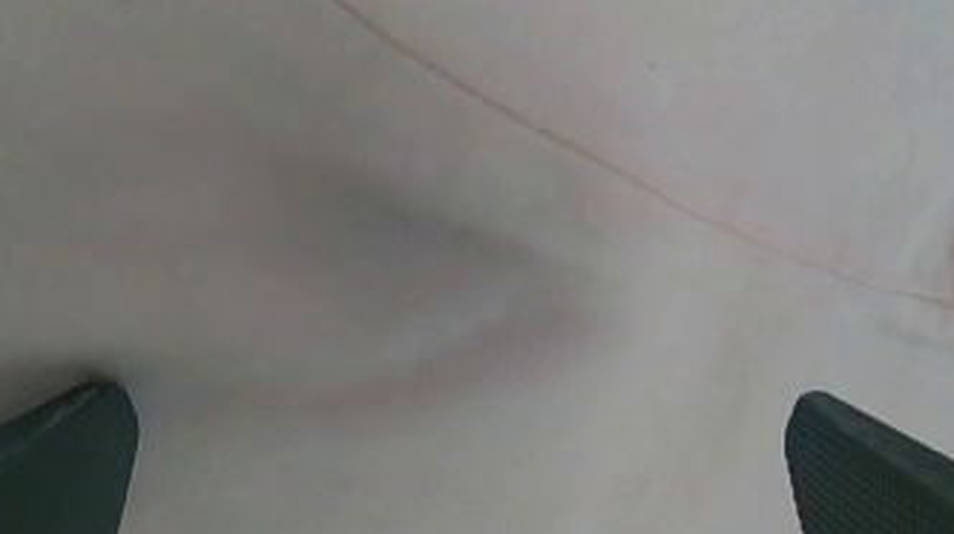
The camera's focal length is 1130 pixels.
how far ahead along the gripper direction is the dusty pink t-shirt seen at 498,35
0.048 m
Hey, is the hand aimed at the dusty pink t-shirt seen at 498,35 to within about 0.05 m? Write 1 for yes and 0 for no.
1
